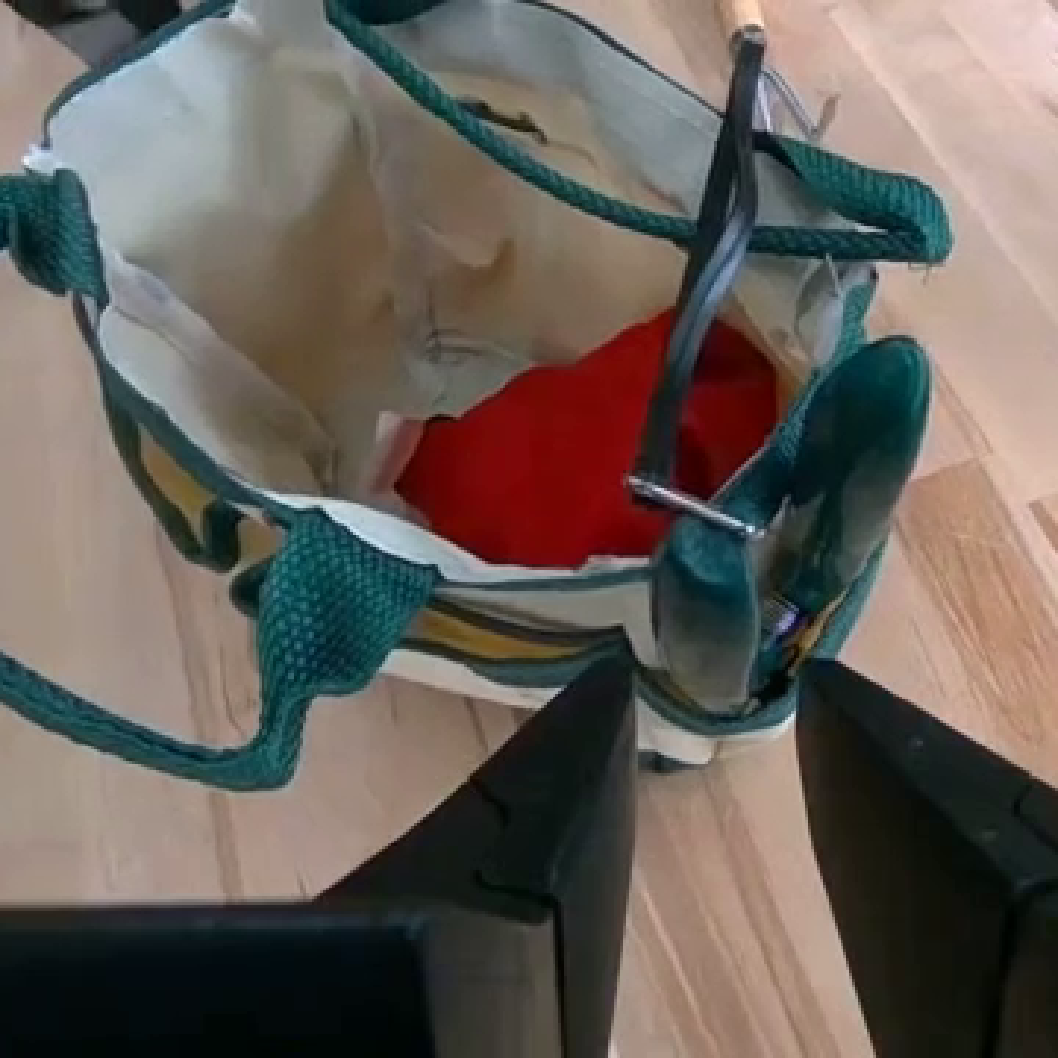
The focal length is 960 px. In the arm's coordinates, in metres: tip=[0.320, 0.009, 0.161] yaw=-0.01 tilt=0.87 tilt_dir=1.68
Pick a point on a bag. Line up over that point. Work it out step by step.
Bag: pixel (351, 204)
Where the gripper would land: (768, 899)
Gap right in the image ≈ -0.105 m
Gap up in the image ≈ 0.175 m
Image right, in the arm's axes = (cos(yaw), sin(yaw)) = (cos(-0.01), sin(-0.01)) = (1.000, -0.010)
Image up, in the arm's axes = (-sin(yaw), cos(yaw)) = (0.010, 1.000)
Move = gap right · image right + gap up · image up = -0.105 · (1.000, -0.010) + 0.175 · (0.010, 1.000) = (-0.103, 0.176) m
Target = tip + move = (0.320, 0.009) + (-0.103, 0.176) = (0.217, 0.185) m
Length of the move = √((-0.103)² + 0.176²) = 0.204 m
Lined up already (within 0.02 m)? 0.204 ≥ 0.02, so no
